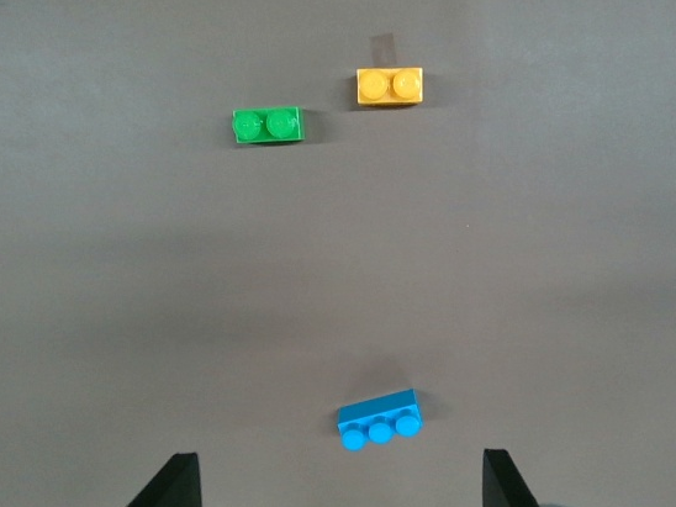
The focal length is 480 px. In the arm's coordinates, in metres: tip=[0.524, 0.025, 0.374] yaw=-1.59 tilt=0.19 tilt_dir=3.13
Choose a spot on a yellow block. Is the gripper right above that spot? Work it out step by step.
Yellow block: pixel (390, 86)
Going straight down, the gripper lands at: (363, 239)
Offset right in the image ≈ 0.031 m
Offset up in the image ≈ 0.155 m
Image right, in the arm's axes = (cos(yaw), sin(yaw)) = (cos(-1.59), sin(-1.59)) = (-0.019, -1.000)
Image up, in the arm's axes = (-sin(yaw), cos(yaw)) = (1.000, -0.019)
Move = offset right × image right + offset up × image up = 0.031 × (-0.019, -1.000) + 0.155 × (1.000, -0.019) = (0.154, -0.034) m
New position = tip + move = (0.524, 0.025) + (0.154, -0.034) = (0.678, -0.009) m
Length of the move = √(0.154² + (-0.034)²) = 0.158 m
Lined up (within 0.02 m)? 0.158 ≥ 0.02, so no
